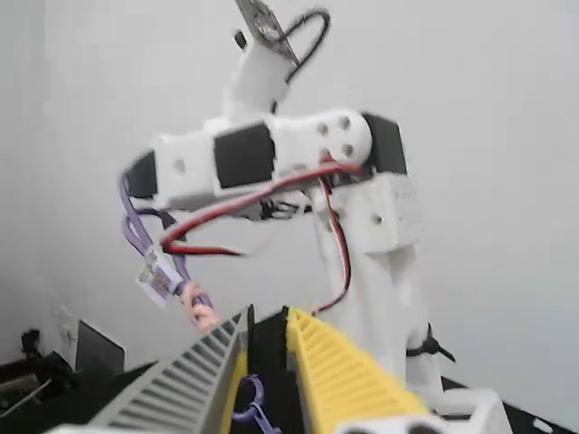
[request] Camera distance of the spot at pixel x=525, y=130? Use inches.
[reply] Depth: 22.4 in.
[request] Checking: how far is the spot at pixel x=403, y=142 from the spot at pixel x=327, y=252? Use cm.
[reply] They're about 54.7 cm apart.
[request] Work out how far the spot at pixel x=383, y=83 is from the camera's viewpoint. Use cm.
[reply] It's roughly 68.7 cm from the lens.
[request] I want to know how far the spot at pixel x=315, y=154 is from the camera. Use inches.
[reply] I'd estimate 6.6 in.
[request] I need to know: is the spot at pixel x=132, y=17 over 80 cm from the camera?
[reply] yes
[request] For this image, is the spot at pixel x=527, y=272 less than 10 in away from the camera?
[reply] no
